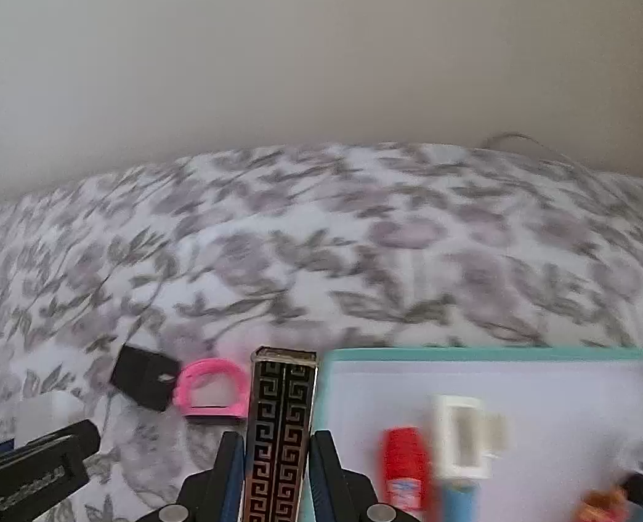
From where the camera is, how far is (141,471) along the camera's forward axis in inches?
8.75

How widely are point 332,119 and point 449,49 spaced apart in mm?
173

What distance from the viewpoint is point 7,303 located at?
37.8 centimetres

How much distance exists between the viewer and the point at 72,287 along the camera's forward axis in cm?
36.8

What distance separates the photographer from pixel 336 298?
30.2cm

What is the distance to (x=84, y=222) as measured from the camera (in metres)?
0.451

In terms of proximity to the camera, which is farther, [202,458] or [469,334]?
[469,334]

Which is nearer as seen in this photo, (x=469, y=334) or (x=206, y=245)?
(x=469, y=334)

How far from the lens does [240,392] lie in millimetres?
245

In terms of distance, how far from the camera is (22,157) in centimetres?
53.7

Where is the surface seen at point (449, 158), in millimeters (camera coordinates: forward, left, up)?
(409, -147, 122)

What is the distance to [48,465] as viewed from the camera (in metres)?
0.082

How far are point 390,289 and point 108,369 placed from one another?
9.98 inches

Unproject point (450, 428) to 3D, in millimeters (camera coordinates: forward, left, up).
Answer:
(192, -76, -91)

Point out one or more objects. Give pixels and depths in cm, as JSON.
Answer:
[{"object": "patterned case", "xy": [279, 451], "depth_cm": 10.8}]

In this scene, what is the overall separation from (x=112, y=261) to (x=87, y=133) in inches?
10.99

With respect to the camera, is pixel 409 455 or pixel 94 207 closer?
pixel 409 455

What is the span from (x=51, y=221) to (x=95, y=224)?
0.126 m
